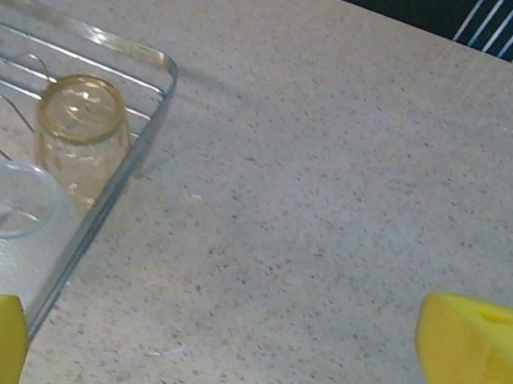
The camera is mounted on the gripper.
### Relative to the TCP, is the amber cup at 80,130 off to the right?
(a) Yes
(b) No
b

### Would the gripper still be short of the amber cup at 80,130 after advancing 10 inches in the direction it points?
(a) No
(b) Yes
a

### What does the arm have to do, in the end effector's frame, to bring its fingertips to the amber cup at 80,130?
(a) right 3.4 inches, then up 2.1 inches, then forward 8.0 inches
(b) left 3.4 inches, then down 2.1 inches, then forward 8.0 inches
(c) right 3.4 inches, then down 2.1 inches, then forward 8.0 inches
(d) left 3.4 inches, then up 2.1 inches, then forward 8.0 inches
b

